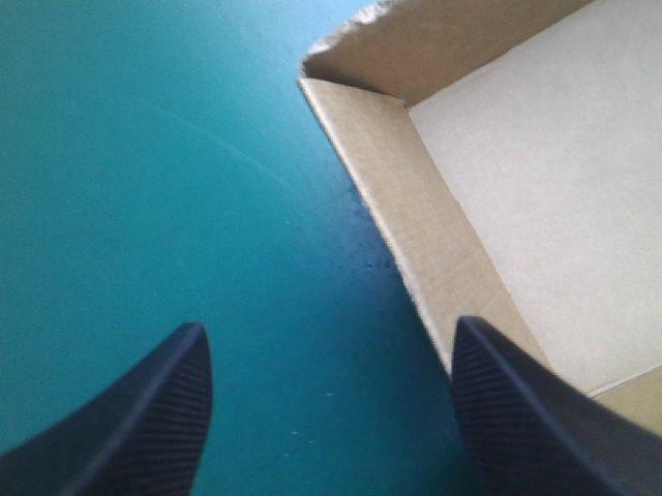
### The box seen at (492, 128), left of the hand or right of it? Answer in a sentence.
Relative to my fingers, the box seen at (492, 128) is on my right.

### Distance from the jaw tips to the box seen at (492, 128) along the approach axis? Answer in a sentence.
Counting only the direction the gripper points, the box seen at (492, 128) is ahead of the jaw tips by 17.4 cm.

